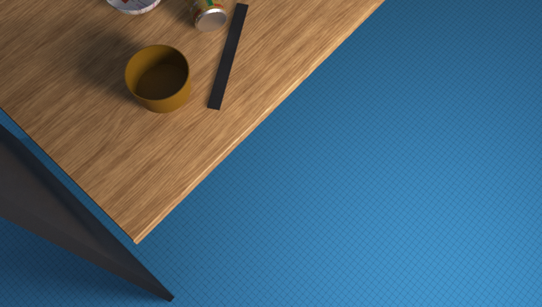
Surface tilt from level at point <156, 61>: 84°
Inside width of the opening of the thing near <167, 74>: 126mm
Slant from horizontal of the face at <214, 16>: 90°
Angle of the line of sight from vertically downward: 21°
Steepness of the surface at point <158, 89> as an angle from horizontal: 0°
